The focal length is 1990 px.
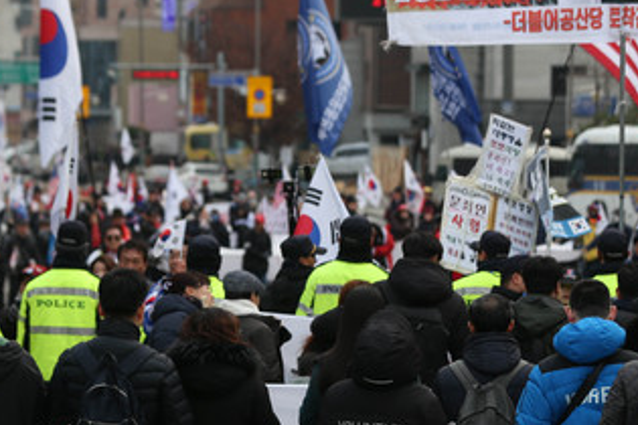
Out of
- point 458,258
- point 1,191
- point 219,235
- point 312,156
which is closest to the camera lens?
point 458,258

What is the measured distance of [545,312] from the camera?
1060cm

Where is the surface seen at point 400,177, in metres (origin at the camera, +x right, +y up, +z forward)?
(2.51, 1.10, 62.33)

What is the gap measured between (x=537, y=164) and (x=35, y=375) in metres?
8.69

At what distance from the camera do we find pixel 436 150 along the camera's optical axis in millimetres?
77534

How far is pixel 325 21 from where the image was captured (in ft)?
60.2

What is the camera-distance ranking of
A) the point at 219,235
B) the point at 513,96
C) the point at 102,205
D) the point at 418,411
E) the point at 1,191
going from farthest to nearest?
the point at 513,96
the point at 1,191
the point at 102,205
the point at 219,235
the point at 418,411

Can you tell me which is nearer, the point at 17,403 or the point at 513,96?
the point at 17,403

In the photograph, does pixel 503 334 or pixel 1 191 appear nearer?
pixel 503 334

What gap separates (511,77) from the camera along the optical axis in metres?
67.3

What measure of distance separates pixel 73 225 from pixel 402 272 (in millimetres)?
2983

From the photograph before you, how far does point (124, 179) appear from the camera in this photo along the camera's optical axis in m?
44.7

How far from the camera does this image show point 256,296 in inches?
456

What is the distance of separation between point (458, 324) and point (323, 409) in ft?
8.40

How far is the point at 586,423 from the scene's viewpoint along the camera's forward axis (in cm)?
829

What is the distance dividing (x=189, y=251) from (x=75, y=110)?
4286mm

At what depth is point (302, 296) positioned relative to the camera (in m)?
13.1

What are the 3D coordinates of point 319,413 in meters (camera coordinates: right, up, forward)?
(0.00, -0.84, 8.31)

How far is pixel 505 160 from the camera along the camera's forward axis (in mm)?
16087

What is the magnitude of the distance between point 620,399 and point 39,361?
541 cm

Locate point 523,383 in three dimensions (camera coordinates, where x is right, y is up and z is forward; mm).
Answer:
(870, -730, 8533)

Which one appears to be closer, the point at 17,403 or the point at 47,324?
the point at 17,403

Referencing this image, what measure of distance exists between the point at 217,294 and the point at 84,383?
4.15 meters
